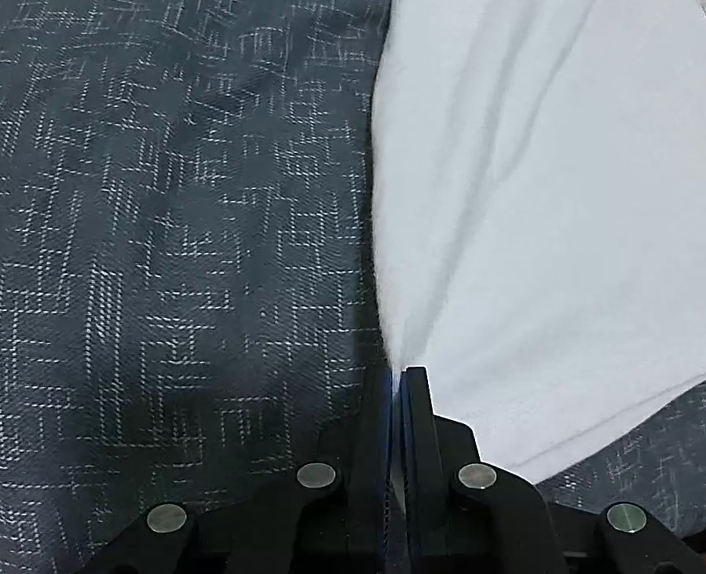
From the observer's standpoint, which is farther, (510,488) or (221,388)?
(221,388)

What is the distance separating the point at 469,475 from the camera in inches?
3.05

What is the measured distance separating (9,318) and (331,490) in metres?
0.111

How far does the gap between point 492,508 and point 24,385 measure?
12.8 centimetres

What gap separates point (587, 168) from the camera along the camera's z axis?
210mm

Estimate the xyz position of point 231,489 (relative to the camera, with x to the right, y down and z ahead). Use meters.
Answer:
(-0.037, 0.062, 0.135)

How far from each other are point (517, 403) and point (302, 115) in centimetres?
13.3

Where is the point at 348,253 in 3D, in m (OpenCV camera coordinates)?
(-0.002, -0.012, 0.170)

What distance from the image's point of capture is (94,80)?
148 mm

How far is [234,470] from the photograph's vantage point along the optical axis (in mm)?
138

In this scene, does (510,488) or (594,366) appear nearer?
(510,488)

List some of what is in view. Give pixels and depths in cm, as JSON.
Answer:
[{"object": "white crosshatch weave", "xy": [60, 202], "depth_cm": 13.4}, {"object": "white long-sleeved knit shirt", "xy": [562, 155], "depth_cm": 20.7}]

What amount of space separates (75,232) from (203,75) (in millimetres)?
78

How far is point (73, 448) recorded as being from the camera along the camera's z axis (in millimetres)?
120

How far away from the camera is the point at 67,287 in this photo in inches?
5.12

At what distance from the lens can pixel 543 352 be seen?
16.9cm

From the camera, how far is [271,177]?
0.552ft

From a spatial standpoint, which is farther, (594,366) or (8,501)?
(594,366)
